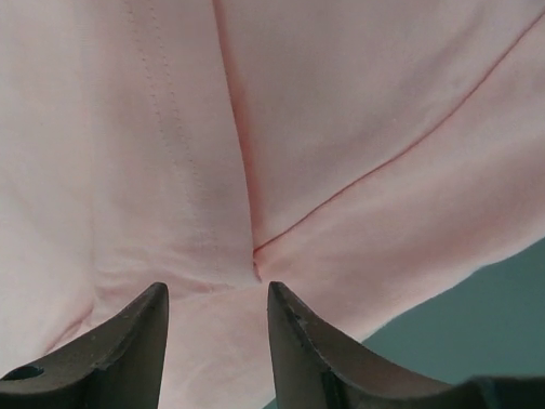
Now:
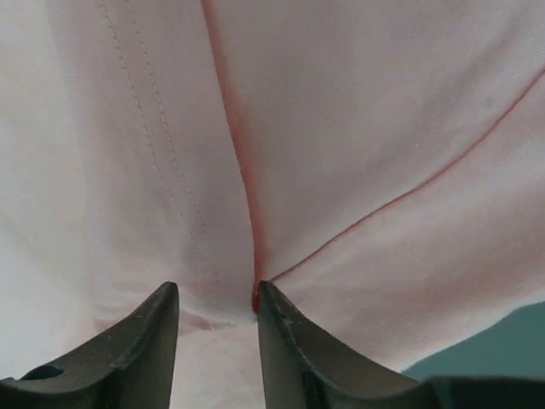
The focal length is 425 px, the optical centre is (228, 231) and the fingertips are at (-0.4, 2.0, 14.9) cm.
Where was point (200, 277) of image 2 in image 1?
[199, 243]
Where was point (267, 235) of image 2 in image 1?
[261, 203]
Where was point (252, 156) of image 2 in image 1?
[250, 126]
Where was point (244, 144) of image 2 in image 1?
[243, 114]
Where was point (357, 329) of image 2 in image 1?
[336, 292]
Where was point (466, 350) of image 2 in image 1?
[434, 310]
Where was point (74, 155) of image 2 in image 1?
[83, 124]
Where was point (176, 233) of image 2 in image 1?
[177, 200]
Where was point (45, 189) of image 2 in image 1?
[53, 158]
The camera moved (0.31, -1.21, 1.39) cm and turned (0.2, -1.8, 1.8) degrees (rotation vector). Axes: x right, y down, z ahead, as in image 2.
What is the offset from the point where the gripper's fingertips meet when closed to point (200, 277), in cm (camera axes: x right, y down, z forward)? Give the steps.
Same point in image 1: (199, 243)
Lens distortion: small
With the camera's turn undone = (199, 243) rotated by (-0.2, 1.8, -1.8) degrees = (213, 245)
Disparity in y = 245 - 277 = -32 px
Pixels from centre = 245 - 231 = 14 px
Depth = (focal length * move down - pixels from centre * move ahead) / disparity = (425 * (-1.21) - 14 * 1.39) / (-32) = (-514.25 - 19.46) / (-32) = -533.71 / (-32) = 16.7 cm
Right of the camera = (x - centre x) * depth / focal length = (200 - 228) * 16.7 / 425 = -1.1 cm
Down from the camera = (y - centre y) * depth / focal length = (277 - 231) * 16.7 / 425 = 1.8 cm
From the fingertips = (right, down, depth) - fingertips = (-1.1, 1.8, 16.7) - (-0.4, 2.0, 14.9) = (-0.7, -0.2, 1.8) cm
Would closing now pinch that exact spot? maybe
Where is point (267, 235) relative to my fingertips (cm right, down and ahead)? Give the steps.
Same point in image 1: (261, 203)
Lens distortion: small
With the camera's turn undone = (261, 203) rotated by (-0.2, 1.8, -1.8) degrees = (274, 203)
Disparity in y = 203 - 235 = -32 px
Pixels from centre = 203 - 231 = -28 px
Depth = (focal length * move down - pixels from centre * move ahead) / disparity = (425 * (-1.21) - (-28) * 1.39) / (-32) = (-514.25 - (-38.92)) / (-32) = -475.33 / (-32) = 14.9 cm
Right of the camera = (x - centre x) * depth / focal length = (267 - 228) * 14.9 / 425 = 1.4 cm
Down from the camera = (y - centre y) * depth / focal length = (235 - 231) * 14.9 / 425 = 0.1 cm
From the fingertips = (right, down, depth) - fingertips = (1.4, 0.1, 14.9) - (-0.4, 2.0, 14.9) = (1.8, -1.9, 0.0) cm
Would closing now pinch that exact spot? maybe
